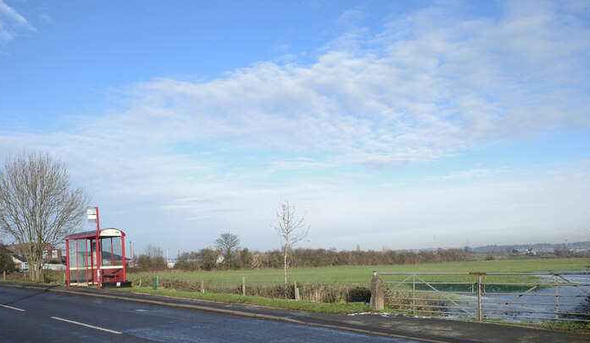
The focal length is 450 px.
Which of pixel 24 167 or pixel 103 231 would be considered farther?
pixel 24 167

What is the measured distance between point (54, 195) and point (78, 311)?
2532cm

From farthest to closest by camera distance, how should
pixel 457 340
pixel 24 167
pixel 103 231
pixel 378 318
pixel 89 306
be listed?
pixel 24 167, pixel 103 231, pixel 89 306, pixel 378 318, pixel 457 340

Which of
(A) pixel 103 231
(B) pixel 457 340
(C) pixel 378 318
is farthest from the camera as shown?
(A) pixel 103 231

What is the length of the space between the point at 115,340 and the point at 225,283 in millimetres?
29943

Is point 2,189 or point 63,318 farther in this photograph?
point 2,189

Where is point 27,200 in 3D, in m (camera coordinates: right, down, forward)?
(-21.84, 2.42, 37.13)

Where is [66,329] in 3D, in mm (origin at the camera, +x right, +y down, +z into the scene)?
(-5903, 4078, 11696)

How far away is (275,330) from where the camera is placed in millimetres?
11209

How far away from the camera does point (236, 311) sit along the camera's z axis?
14730mm

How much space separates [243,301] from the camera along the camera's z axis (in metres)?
17.4

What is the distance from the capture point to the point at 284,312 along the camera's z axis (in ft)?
47.2

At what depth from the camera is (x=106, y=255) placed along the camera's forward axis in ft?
86.8

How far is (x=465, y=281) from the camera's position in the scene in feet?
139

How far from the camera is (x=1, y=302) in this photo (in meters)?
19.4

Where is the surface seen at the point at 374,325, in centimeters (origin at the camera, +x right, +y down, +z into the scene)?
(207, 400, 1166)

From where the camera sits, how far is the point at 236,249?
7873 cm

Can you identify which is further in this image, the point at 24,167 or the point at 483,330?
the point at 24,167

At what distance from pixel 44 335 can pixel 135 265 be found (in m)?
61.4

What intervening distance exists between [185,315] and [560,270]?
5446cm

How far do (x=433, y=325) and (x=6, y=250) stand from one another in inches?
2669

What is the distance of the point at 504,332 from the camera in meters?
10.5

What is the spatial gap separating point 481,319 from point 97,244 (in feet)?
69.7
